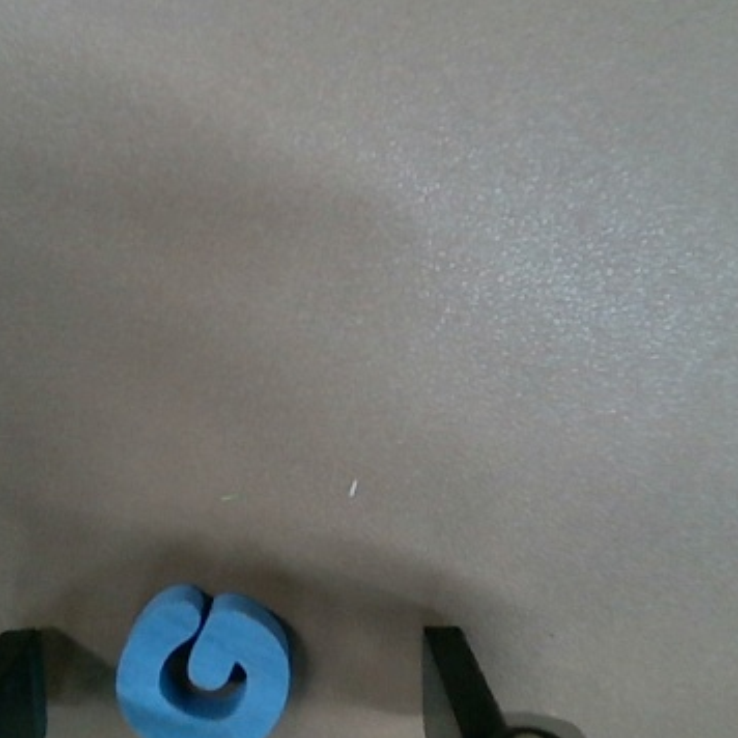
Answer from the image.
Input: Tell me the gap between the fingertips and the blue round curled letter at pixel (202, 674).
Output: 2.0 cm.
